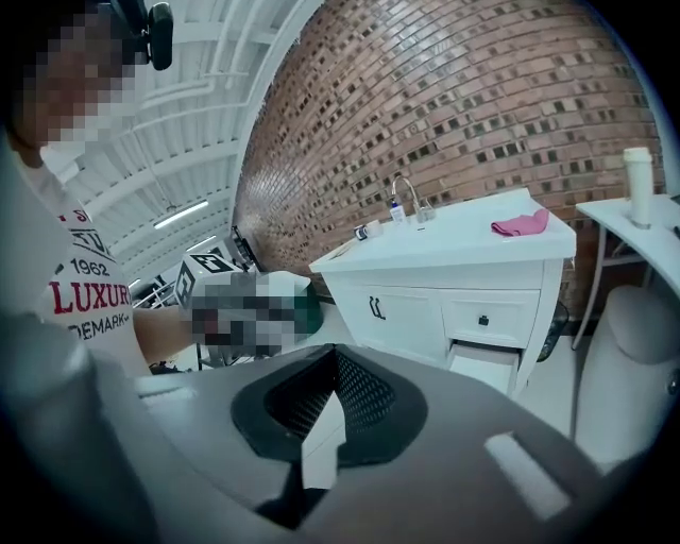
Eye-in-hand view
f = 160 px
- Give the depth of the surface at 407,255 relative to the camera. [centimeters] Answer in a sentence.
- Relative to the camera, the surface at 407,255 sits at a depth of 46.1 centimeters.
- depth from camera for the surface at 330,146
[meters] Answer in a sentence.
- The estimated depth of the surface at 330,146 from the camera is 1.038 meters.
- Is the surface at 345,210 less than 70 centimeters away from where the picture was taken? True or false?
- false
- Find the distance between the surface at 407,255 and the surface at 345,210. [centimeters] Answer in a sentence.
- The segment joining the surface at 407,255 and the surface at 345,210 has a length of 93.6 centimeters.
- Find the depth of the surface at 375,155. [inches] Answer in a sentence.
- The z-distance from the camera to the surface at 375,155 is 34.4 inches.
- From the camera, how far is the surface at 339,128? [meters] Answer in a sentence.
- The estimated depth of the surface at 339,128 from the camera is 0.912 meters.
